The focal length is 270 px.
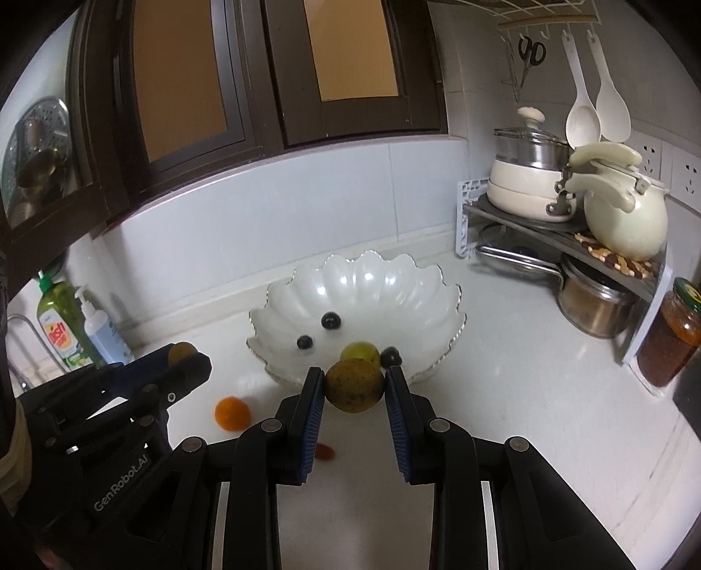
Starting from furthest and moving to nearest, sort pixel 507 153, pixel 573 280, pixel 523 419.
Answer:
pixel 507 153 → pixel 573 280 → pixel 523 419

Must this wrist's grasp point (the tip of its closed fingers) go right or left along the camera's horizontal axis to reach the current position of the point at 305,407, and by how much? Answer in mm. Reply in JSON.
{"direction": "left", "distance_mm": 19}

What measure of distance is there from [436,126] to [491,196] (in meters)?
0.22

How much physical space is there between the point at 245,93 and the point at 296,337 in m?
0.50

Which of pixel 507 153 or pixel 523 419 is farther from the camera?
pixel 507 153

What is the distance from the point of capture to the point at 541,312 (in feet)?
1.23

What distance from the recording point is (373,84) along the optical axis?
421 mm

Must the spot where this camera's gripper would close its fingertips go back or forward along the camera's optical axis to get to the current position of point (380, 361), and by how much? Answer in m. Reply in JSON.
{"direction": "forward", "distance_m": 0.184}

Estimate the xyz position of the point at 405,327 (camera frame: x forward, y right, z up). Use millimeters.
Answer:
(385, 74, -37)

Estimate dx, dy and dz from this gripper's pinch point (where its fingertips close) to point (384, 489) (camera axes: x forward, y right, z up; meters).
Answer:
(0.084, 0.027, -0.143)

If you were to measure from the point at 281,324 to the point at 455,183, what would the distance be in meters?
0.44

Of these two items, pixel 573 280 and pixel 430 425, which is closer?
pixel 430 425

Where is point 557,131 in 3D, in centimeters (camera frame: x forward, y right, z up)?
(29.8, 35.3, 29.5)

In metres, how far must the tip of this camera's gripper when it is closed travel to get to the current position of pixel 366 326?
0.27

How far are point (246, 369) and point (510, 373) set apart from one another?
1.202ft

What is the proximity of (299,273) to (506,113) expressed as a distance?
58.1cm

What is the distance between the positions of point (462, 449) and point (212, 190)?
463 millimetres

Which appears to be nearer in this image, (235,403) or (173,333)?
(235,403)

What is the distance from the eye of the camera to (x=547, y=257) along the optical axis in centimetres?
44.6

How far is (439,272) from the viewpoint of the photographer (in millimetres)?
383

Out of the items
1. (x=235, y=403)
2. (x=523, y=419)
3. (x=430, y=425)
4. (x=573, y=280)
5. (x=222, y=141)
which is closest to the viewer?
(x=430, y=425)

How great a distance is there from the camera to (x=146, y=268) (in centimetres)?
39.1

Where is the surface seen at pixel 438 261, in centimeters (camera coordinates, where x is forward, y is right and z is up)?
(54.2, 17.6, 8.2)

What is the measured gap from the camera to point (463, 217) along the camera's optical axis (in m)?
0.47

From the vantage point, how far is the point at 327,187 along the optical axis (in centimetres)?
43.6

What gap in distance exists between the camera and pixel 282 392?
329 millimetres

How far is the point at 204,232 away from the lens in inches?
15.94
